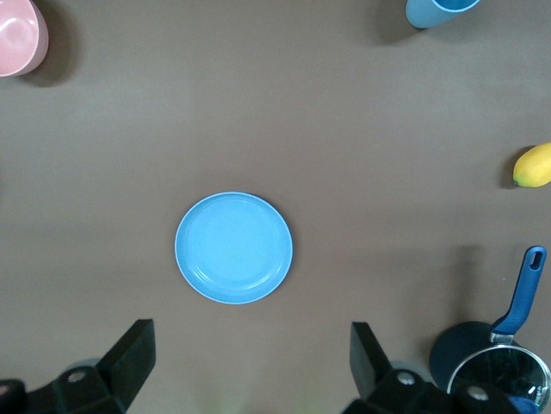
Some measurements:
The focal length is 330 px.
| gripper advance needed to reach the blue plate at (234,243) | 410 mm. |
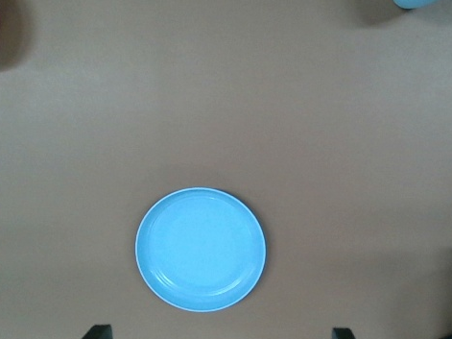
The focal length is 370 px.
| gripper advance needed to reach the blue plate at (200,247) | 413 mm. |
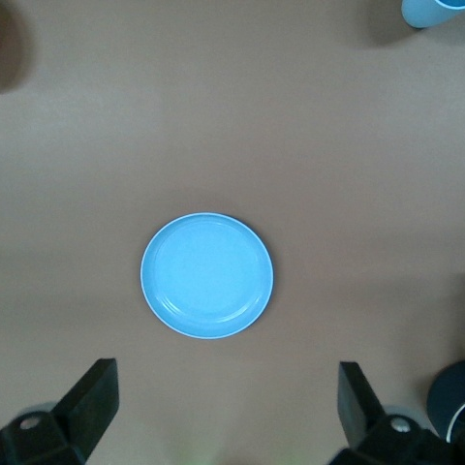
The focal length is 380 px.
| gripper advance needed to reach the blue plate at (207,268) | 409 mm. |
